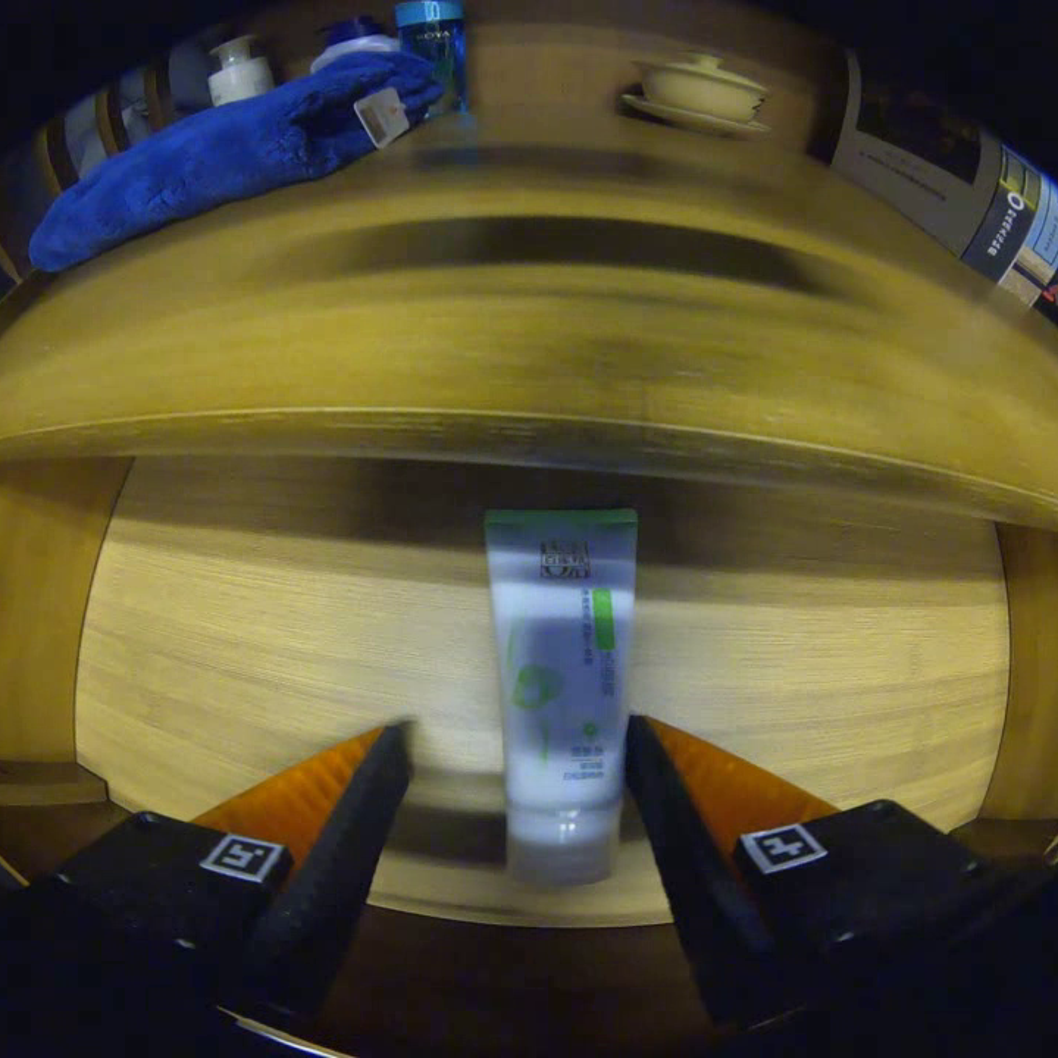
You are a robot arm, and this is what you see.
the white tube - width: 4 centimeters.
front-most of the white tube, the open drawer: The white tube.
